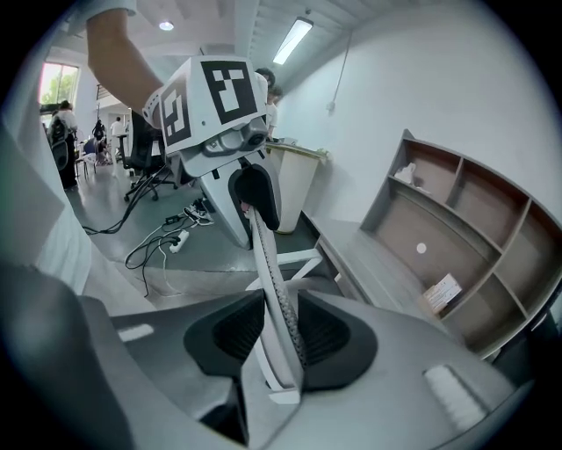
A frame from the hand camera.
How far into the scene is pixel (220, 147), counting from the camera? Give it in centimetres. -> 10.6 centimetres.
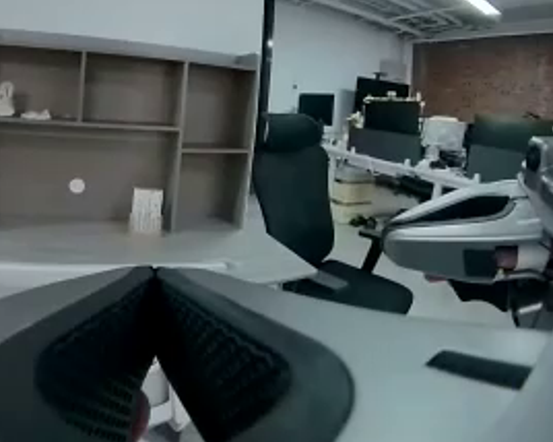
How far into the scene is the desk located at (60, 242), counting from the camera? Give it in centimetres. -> 74.4 centimetres.
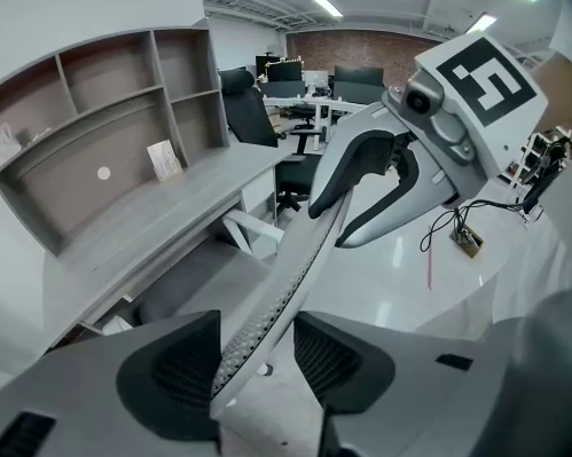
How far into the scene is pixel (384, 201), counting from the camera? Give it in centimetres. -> 12.3 centimetres.
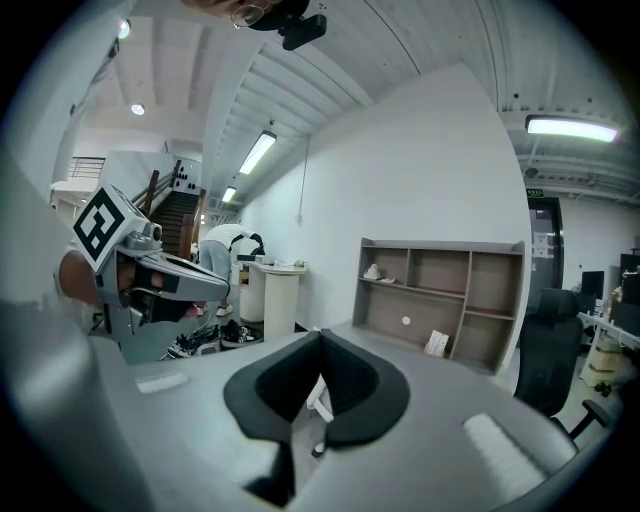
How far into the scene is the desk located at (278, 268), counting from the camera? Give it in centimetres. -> 127.3 centimetres.
